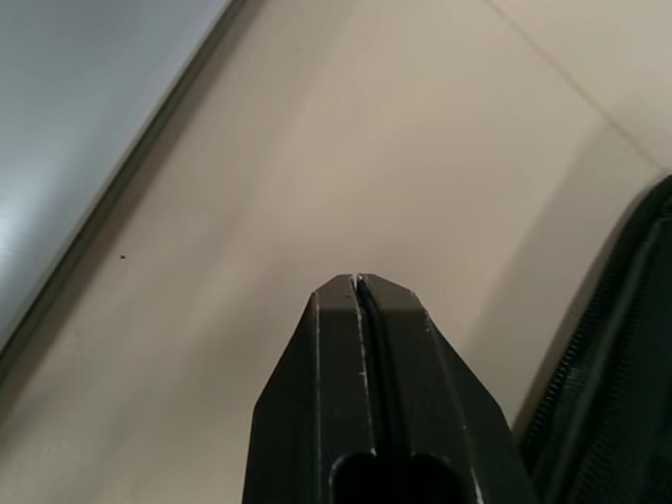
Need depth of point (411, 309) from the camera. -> 7.9 centimetres
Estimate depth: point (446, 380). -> 6.7 centimetres
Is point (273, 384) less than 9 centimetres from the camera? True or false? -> true
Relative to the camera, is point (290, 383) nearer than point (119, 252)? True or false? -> true
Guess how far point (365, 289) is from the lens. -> 8.8 centimetres
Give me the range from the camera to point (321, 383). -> 6.5 centimetres
